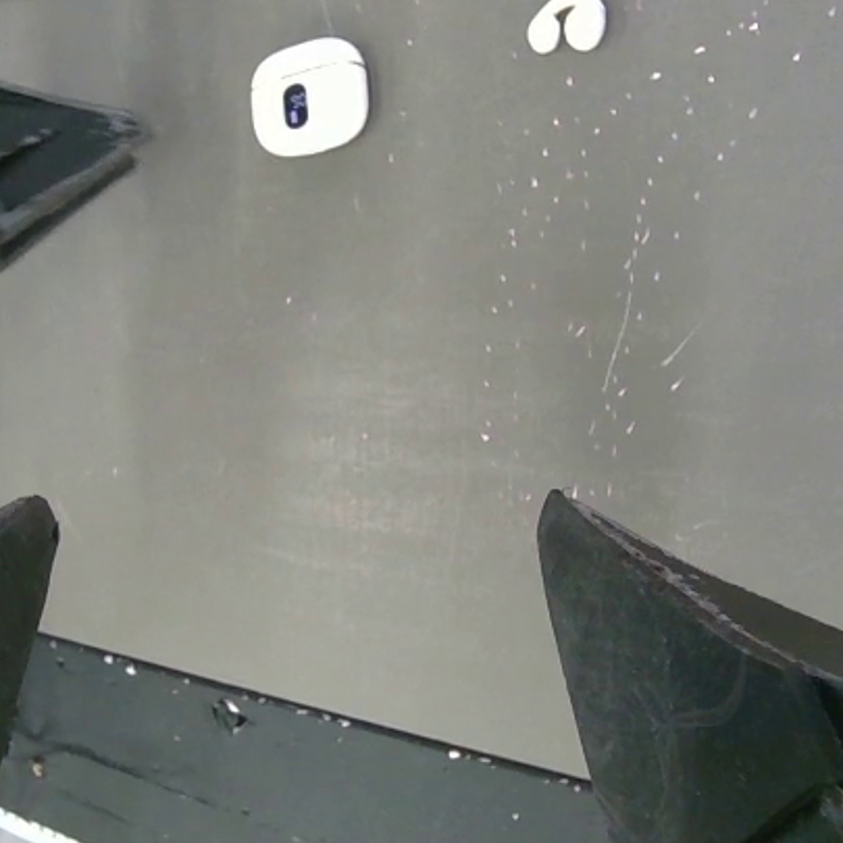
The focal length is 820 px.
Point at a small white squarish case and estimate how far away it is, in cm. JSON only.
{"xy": [309, 92], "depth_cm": 33.9}
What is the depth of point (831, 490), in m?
0.273
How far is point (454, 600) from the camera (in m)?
0.345
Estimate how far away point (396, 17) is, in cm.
34.3
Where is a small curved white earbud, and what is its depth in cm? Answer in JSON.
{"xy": [577, 15], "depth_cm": 29.5}
